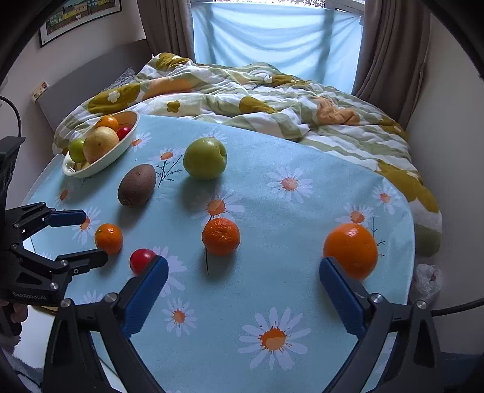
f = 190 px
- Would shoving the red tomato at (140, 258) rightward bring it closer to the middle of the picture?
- yes
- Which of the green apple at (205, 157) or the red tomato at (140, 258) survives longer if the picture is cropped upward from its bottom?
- the green apple
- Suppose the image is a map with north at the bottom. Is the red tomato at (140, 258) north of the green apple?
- yes
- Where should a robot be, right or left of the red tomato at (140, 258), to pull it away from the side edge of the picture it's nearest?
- right
